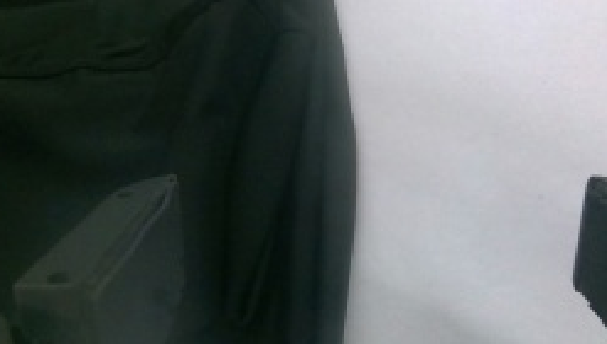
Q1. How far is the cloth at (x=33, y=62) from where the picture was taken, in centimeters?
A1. 19.8 centimeters

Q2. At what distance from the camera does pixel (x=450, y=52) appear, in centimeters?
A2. 18.8 centimeters

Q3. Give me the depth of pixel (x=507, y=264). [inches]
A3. 5.6 inches

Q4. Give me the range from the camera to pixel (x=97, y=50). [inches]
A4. 7.8 inches

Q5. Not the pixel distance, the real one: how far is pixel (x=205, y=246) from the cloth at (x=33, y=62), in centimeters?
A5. 10.6 centimeters

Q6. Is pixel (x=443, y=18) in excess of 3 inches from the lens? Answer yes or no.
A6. yes

